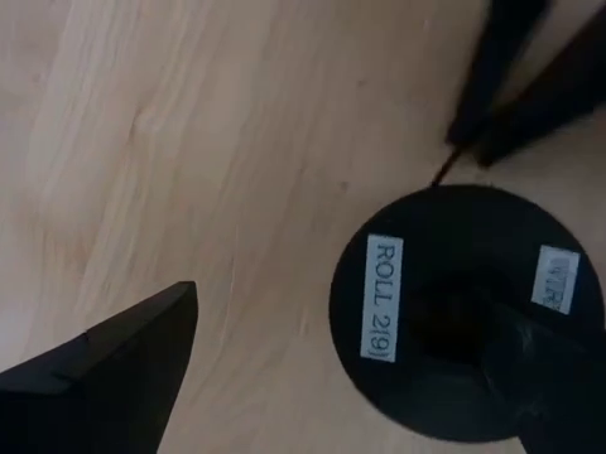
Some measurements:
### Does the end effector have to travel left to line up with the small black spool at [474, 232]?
no

